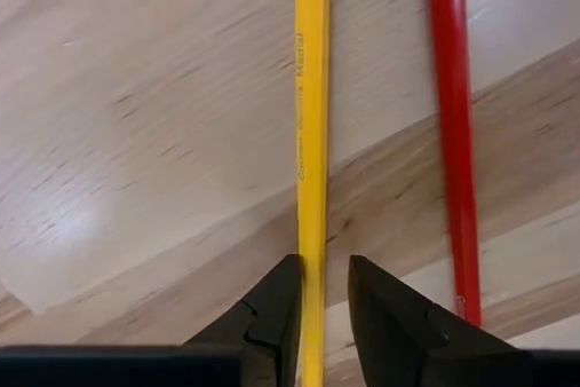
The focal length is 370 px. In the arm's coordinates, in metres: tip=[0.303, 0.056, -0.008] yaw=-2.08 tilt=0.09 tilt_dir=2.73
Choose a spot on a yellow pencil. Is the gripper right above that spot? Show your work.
Yellow pencil: pixel (308, 155)
Where the gripper would land: (330, 269)
Error right in the picture ≈ -0.006 m
Error up in the picture ≈ 0.036 m
Picture right, in the arm's axes = (cos(yaw), sin(yaw)) = (cos(-2.08), sin(-2.08)) = (-0.487, -0.873)
Picture up, in the arm's axes = (-sin(yaw), cos(yaw)) = (0.873, -0.487)
Move = error right × picture right + error up × picture up = -0.006 × (-0.487, -0.873) + 0.036 × (0.873, -0.487) = (0.034, -0.012) m
Goal = tip + move = (0.303, 0.056) + (0.034, -0.012) = (0.337, 0.044) m
Length of the move = √(0.034² + (-0.012)²) = 0.036 m
Lined up (within 0.02 m)? 0.036 ≥ 0.02, so no
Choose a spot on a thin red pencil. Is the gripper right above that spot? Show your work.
Thin red pencil: pixel (462, 206)
Where the gripper would land: (330, 269)
Error right in the picture ≈ 0.037 m
Error up in the picture ≈ 0.020 m
Picture right, in the arm's axes = (cos(yaw), sin(yaw)) = (cos(-2.08), sin(-2.08)) = (-0.487, -0.873)
Picture up, in the arm's axes = (-sin(yaw), cos(yaw)) = (0.873, -0.487)
Move = error right × picture right + error up × picture up = 0.037 × (-0.487, -0.873) + 0.020 × (0.873, -0.487) = (-0.001, -0.042) m
Goal = tip + move = (0.303, 0.056) + (-0.001, -0.042) = (0.302, 0.014) m
Length of the move = √((-0.001)² + (-0.042)²) = 0.042 m
Lined up (within 0.02 m)? 0.042 ≥ 0.02, so no
